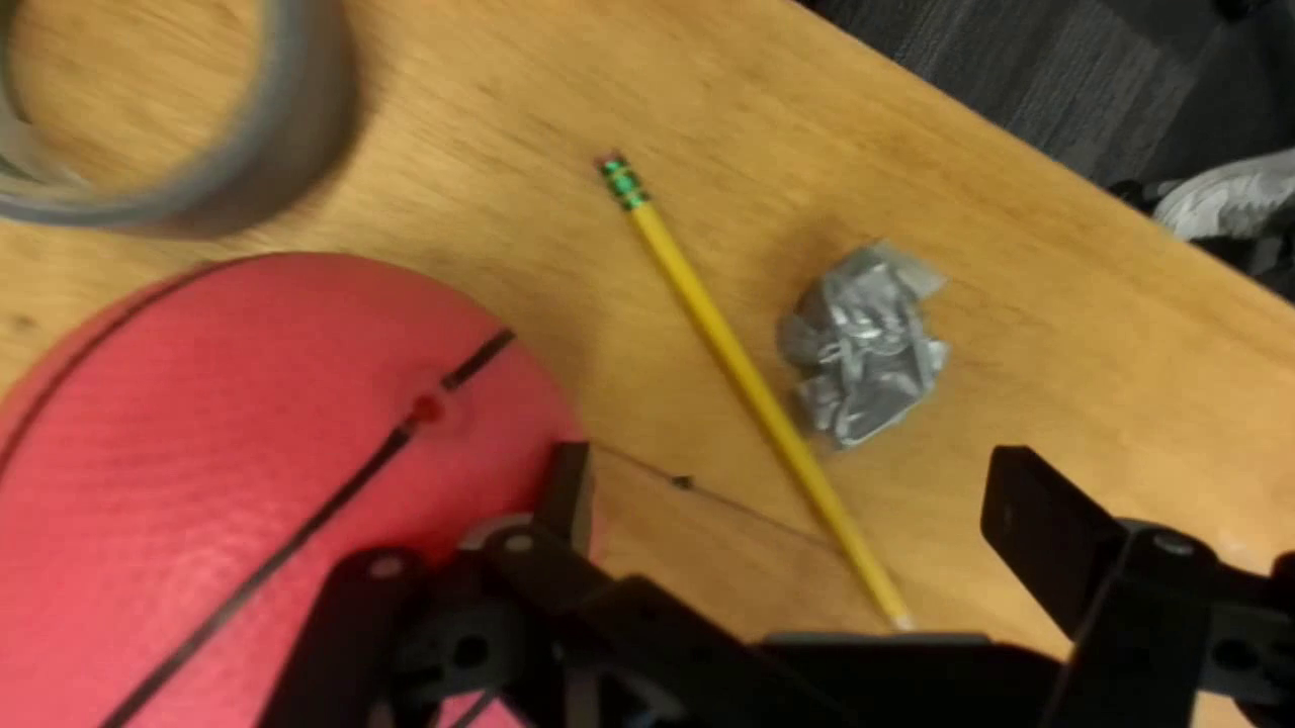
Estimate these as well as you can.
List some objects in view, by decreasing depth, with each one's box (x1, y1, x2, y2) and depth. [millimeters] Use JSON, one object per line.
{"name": "white shoe", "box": [1153, 148, 1295, 240], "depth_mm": 1091}
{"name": "crumpled silver tape", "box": [777, 243, 948, 449], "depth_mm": 211}
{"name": "gray tape roll", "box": [0, 0, 358, 238], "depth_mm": 164}
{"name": "red ball", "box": [0, 254, 581, 728], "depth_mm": 112}

